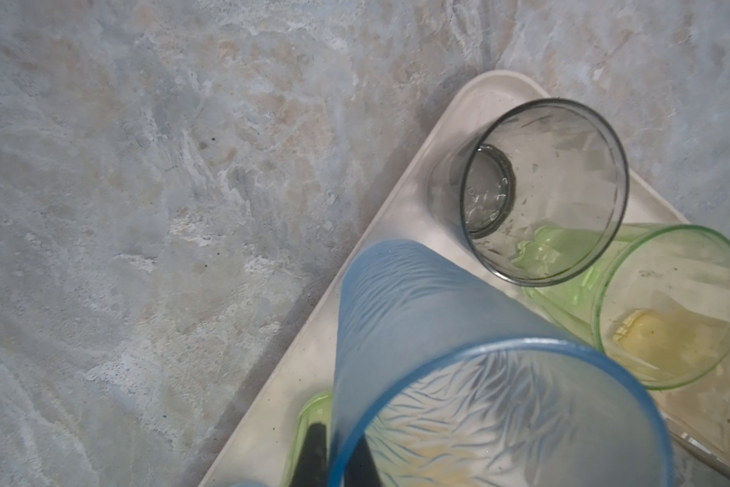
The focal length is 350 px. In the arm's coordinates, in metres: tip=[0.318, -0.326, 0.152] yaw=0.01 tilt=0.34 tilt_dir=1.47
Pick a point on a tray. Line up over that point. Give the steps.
Tray: pixel (253, 453)
Spot straight below the gripper: (333, 294)
Gap right in the picture: about -0.056 m
Gap up in the picture: about -0.107 m
Picture right, in the arm's axes = (cos(yaw), sin(yaw)) = (cos(0.01), sin(0.01)) = (1.000, 0.010)
Picture up, in the arm's axes = (-sin(yaw), cos(yaw)) = (-0.010, 1.000)
Move = gap right * picture right + gap up * picture up = -0.056 * (1.000, 0.010) + (-0.107) * (-0.010, 1.000) = (-0.055, -0.108) m
Target = tip + move = (0.318, -0.326) + (-0.055, -0.108) = (0.263, -0.434) m
Length of the move = sqrt((-0.055)^2 + (-0.108)^2) = 0.121 m
Already lined up (within 0.02 m)? 0.121 >= 0.02, so no
